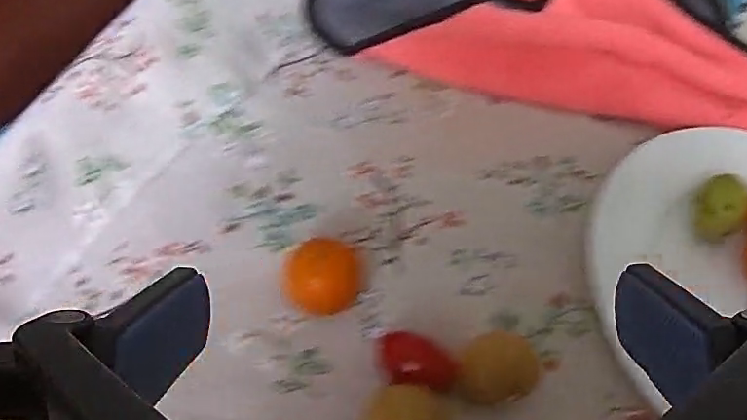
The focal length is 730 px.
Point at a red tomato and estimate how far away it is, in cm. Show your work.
Location: (410, 358)
Edges: (378, 354), (457, 366)
Apparent span = √((457 - 378)² + (366 - 354)²) = 80 px
Actual span ≈ 2.8 cm
Distance from the camera = focal length · actual span / apparent span = 730 · 2.8 / 80 = 25.5 cm
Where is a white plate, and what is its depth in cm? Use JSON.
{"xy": [643, 204], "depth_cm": 32.4}
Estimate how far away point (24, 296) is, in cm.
24.7
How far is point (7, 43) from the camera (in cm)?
25.7
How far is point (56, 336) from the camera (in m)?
0.090
